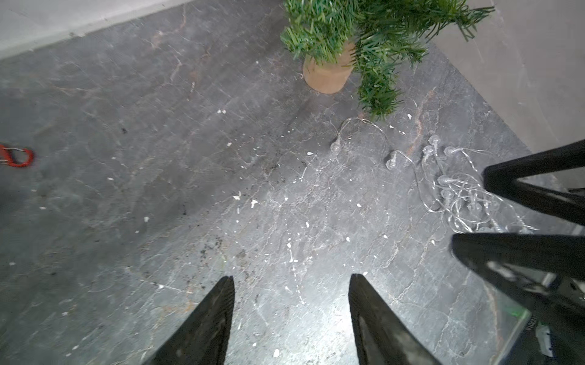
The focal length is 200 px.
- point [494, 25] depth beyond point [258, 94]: 7.7 centimetres
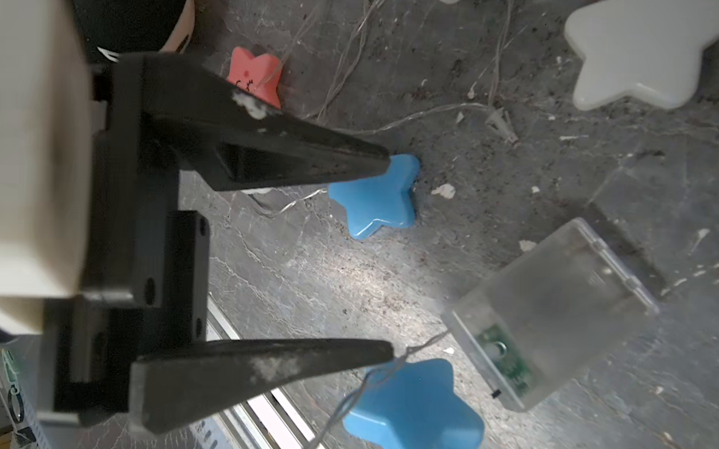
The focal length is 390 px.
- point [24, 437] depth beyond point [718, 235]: 32.7 centimetres
